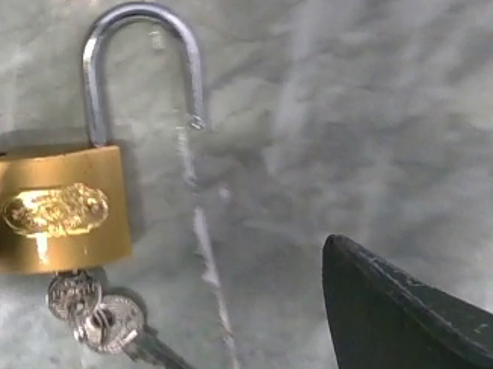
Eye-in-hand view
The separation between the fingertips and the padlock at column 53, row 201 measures 2.8 cm.
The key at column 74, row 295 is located 3.5 cm from the end effector's fingertips.
